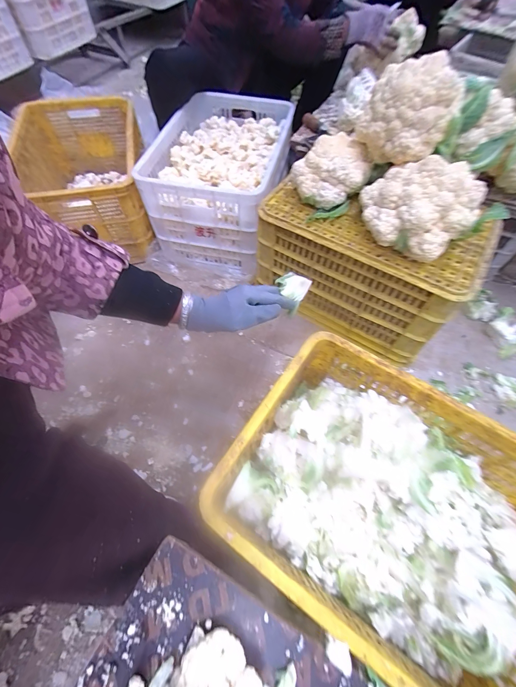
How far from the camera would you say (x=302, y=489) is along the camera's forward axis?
537 millimetres

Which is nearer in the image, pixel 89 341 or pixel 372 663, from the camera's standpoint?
pixel 372 663

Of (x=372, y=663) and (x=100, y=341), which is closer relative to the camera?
(x=372, y=663)

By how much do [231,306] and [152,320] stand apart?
12.2cm

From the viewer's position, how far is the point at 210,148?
0.962 m

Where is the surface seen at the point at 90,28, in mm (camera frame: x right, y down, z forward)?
(-810, -1523, 1429)

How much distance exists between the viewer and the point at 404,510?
496mm

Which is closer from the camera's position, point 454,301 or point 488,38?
point 454,301

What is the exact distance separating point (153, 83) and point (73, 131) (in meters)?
0.396

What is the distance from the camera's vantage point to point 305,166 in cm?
68.1

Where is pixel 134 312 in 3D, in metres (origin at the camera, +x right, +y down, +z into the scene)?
(-0.186, -0.048, 0.446)

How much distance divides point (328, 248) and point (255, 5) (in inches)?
31.76

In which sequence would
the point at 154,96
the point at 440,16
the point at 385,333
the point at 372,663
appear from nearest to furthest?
the point at 372,663 → the point at 385,333 → the point at 154,96 → the point at 440,16

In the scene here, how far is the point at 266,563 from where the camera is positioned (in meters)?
0.370

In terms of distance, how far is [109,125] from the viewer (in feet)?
3.529

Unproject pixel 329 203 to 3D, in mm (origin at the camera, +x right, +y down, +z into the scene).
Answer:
(166, -323, 683)

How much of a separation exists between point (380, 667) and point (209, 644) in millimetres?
192

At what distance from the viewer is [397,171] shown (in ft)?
1.938

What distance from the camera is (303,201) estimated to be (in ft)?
2.332

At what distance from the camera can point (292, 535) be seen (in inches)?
19.54

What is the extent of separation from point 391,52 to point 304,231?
0.714 m

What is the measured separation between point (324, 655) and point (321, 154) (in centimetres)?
83.3

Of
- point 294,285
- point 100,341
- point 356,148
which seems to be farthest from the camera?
point 100,341
